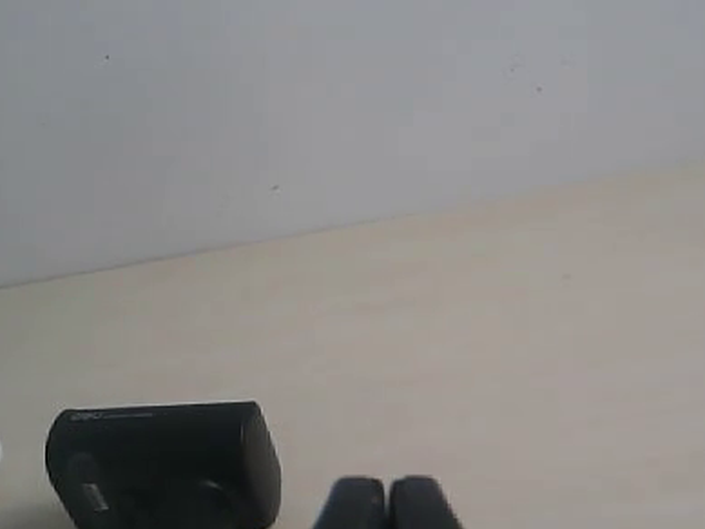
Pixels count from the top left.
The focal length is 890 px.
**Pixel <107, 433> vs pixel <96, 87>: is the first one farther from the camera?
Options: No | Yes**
No

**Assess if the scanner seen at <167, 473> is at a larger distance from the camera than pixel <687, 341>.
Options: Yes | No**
No

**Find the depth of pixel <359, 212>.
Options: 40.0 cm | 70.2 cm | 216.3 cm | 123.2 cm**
70.2 cm

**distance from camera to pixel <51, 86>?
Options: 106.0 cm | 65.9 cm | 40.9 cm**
65.9 cm

